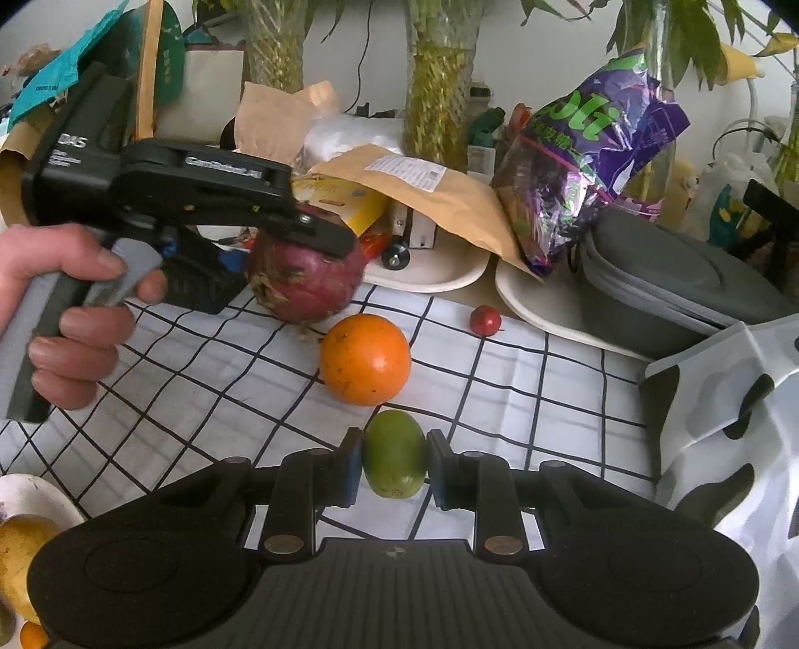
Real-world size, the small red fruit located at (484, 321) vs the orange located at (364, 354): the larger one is the orange.
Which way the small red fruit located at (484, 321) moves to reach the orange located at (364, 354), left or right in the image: left.
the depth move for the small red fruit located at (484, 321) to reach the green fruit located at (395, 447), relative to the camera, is closer
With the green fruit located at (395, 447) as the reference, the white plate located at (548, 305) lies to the right in the picture.
